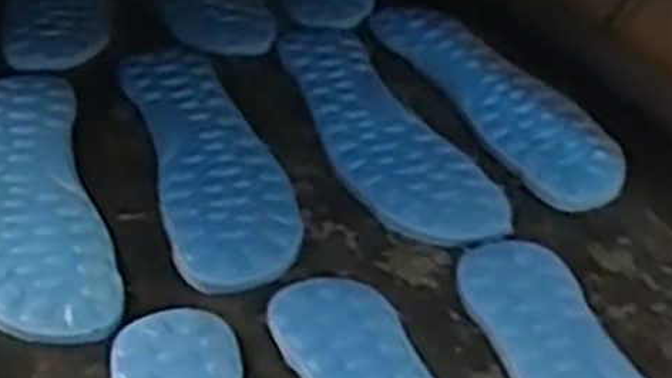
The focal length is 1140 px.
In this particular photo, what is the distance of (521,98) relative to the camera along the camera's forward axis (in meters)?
0.785

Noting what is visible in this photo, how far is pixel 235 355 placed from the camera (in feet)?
1.902

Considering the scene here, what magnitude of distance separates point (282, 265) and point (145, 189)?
4.07 inches

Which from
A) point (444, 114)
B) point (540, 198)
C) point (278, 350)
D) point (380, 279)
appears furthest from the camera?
point (444, 114)

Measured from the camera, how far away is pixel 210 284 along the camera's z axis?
2.035 feet

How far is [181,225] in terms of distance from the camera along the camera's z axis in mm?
655

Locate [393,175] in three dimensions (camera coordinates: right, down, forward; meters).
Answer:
(0.036, -0.008, 0.708)

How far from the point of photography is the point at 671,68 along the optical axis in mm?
871

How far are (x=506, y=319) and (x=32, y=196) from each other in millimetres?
281

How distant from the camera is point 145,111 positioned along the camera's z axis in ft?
2.449

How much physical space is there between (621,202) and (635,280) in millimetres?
75

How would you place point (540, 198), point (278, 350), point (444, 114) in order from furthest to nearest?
point (444, 114) → point (540, 198) → point (278, 350)

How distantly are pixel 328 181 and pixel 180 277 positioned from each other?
135mm

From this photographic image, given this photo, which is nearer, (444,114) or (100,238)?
(100,238)

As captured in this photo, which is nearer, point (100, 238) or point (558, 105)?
point (100, 238)

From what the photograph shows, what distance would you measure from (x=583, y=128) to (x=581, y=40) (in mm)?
145

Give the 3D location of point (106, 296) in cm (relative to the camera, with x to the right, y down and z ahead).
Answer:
(-12.1, 5.7, 59.5)

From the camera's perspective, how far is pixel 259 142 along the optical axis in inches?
28.76

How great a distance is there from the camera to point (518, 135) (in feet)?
2.486

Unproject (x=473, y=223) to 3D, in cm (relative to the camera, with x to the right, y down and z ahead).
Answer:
(8.0, 2.0, 67.6)

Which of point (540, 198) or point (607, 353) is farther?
point (540, 198)

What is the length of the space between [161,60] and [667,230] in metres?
0.358

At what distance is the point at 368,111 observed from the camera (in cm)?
76.0
